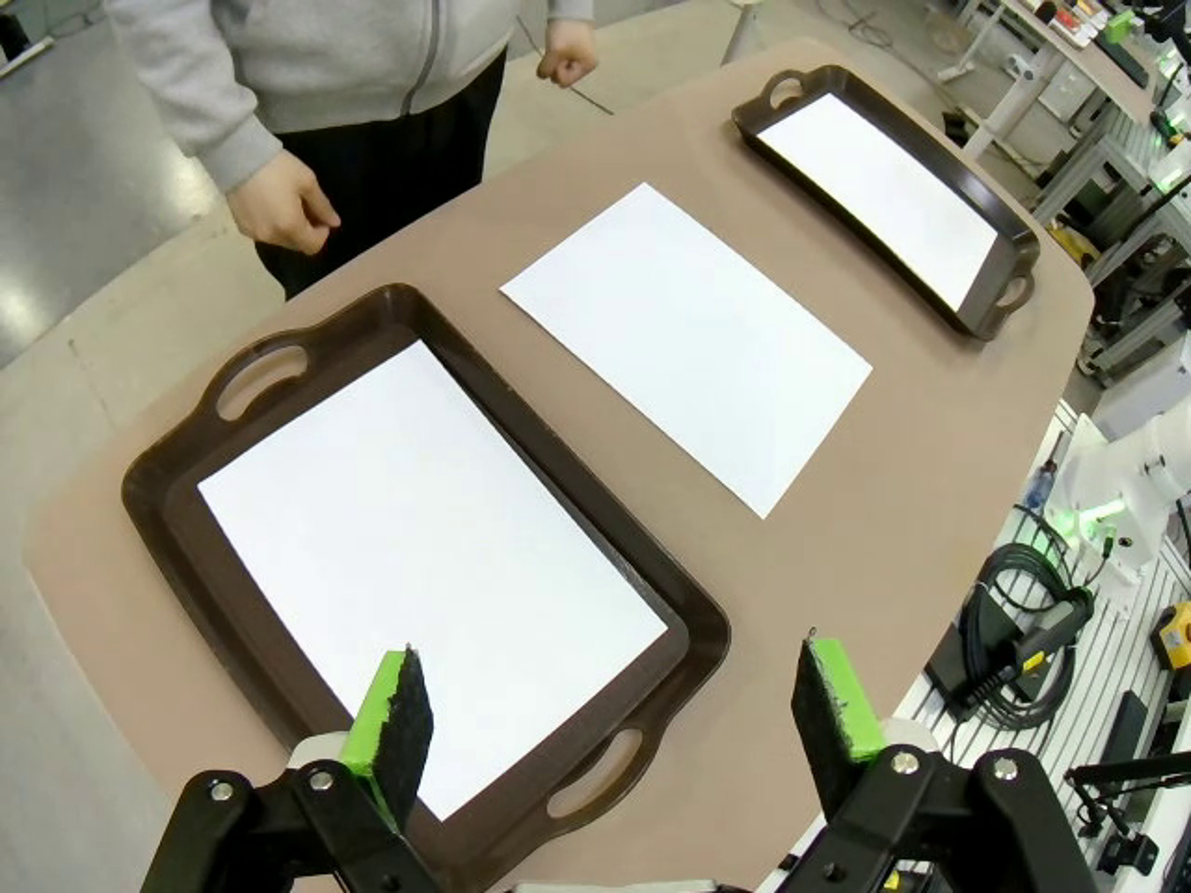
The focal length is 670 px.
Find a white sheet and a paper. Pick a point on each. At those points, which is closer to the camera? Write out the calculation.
White sheet: at (869, 175), depth: about 73.3 cm
Paper: at (672, 317), depth: about 59.0 cm
Depths: 59.0 < 73.3
Answer: paper
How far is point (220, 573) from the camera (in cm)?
42.4
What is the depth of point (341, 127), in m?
0.65
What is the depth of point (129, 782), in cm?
100.9
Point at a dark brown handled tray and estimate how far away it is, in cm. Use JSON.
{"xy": [469, 847], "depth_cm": 39.1}
